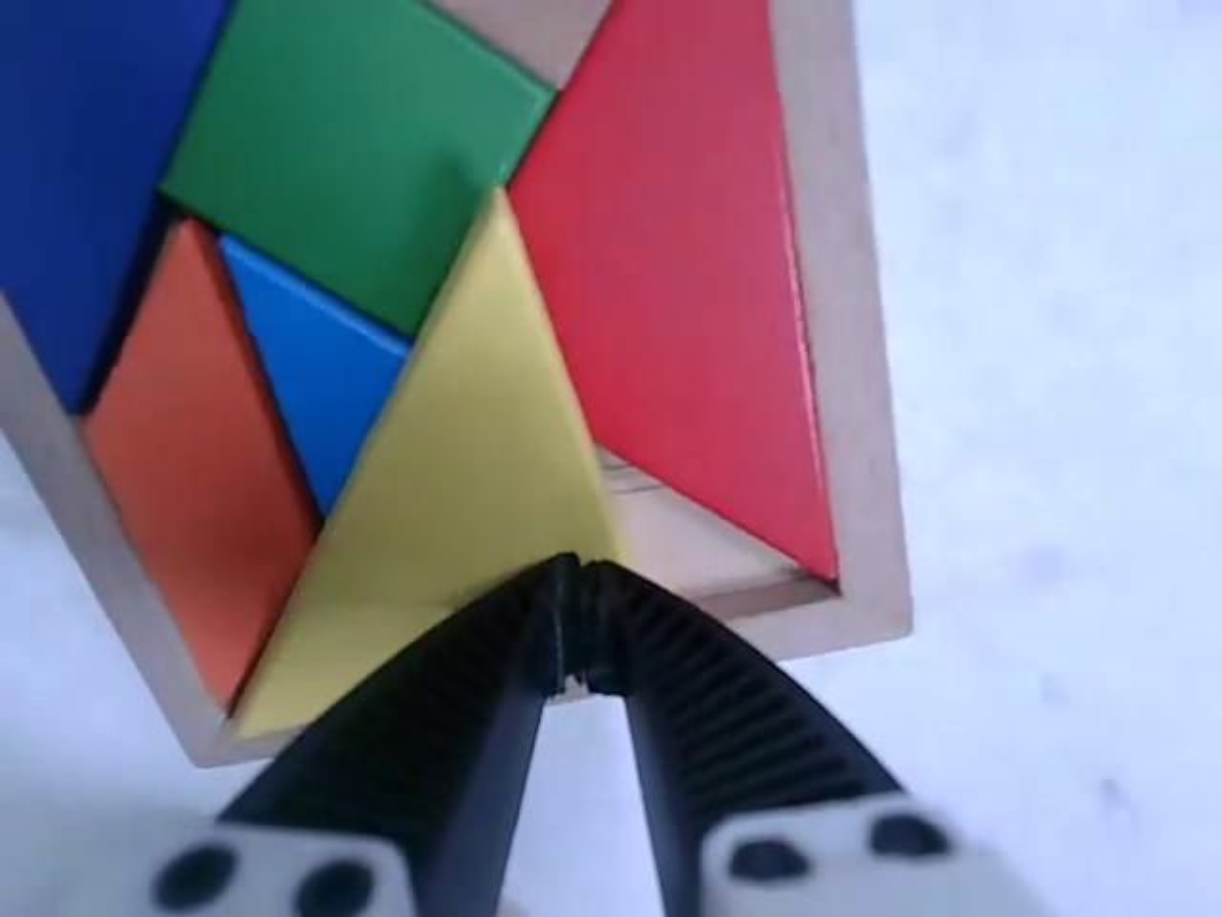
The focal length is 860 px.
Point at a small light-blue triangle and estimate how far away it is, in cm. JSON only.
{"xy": [316, 365], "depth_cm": 11.1}
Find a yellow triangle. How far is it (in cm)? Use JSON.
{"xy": [468, 497], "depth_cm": 11.9}
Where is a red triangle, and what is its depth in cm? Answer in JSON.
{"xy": [678, 268], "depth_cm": 10.7}
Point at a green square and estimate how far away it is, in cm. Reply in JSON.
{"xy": [354, 155], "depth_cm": 10.0}
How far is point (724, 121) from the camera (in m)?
0.100
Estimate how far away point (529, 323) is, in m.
0.108
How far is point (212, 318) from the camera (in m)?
0.109
